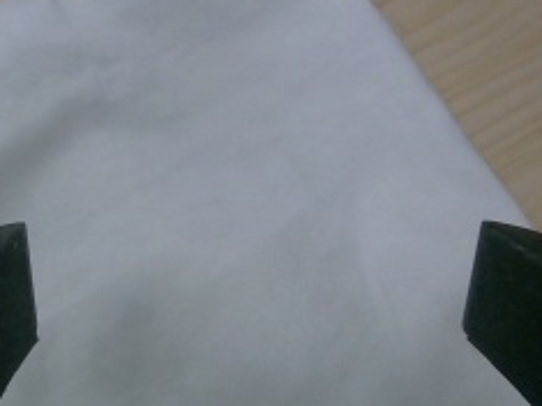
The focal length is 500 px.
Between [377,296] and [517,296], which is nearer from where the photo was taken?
[517,296]

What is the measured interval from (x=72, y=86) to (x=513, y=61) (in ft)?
0.481

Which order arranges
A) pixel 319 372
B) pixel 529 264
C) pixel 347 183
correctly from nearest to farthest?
pixel 529 264
pixel 319 372
pixel 347 183

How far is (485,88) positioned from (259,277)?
3.94 inches

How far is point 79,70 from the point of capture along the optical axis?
0.156 m

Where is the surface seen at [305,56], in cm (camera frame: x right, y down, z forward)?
(1.1, -4.8, 17.0)

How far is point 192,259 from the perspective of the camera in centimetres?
13.9

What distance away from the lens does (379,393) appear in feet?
0.426

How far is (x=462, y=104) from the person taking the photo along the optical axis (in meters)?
0.173

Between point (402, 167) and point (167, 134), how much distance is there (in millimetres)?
72

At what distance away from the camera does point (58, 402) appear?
0.119 metres

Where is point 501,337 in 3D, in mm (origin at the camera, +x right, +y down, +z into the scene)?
(39, 23, 91)

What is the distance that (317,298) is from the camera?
0.140 meters

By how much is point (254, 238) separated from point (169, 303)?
30mm

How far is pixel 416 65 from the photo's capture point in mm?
174

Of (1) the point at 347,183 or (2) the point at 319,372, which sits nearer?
(2) the point at 319,372

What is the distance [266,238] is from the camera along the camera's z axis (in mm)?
144

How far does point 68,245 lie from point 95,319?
0.023 meters

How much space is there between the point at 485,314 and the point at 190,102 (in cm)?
10.3

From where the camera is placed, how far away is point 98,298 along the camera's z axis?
0.130 m

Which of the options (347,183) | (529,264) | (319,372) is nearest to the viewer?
(529,264)

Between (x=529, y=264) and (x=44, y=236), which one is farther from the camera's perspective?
(x=44, y=236)

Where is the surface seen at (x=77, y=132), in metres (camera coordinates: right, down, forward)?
(-0.059, -0.022, 0.147)
